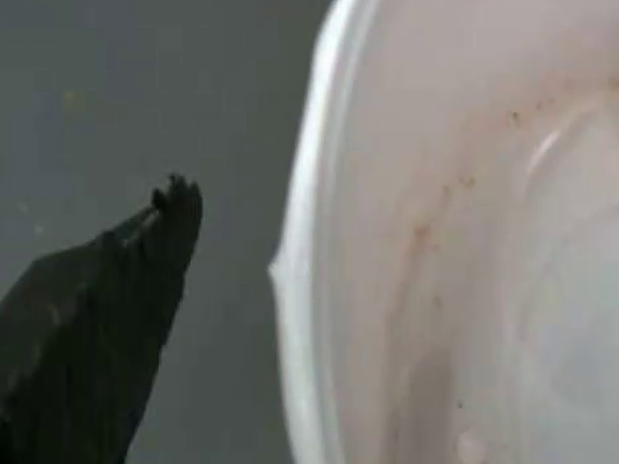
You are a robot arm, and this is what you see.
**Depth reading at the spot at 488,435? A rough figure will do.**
Close to 7 inches.

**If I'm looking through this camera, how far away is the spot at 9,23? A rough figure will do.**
It's about 9 inches away.

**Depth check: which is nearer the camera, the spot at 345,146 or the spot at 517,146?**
Should be the spot at 345,146.

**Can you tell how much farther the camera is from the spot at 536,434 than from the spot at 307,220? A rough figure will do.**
The spot at 536,434 is farther by 3 inches.

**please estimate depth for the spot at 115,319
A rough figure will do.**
About 4 inches from the camera.

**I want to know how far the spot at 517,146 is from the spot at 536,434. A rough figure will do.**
About 3 inches.

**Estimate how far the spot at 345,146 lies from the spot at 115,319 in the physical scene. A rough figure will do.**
approx 2 inches

